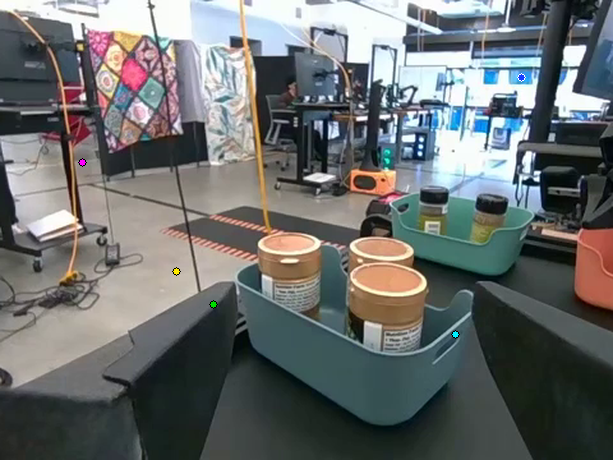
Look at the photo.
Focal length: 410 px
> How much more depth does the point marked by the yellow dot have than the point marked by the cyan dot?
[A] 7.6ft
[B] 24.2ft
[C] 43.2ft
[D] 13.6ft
A
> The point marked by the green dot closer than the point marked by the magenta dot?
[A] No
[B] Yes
B
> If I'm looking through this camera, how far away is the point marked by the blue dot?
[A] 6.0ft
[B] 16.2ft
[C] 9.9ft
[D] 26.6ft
B
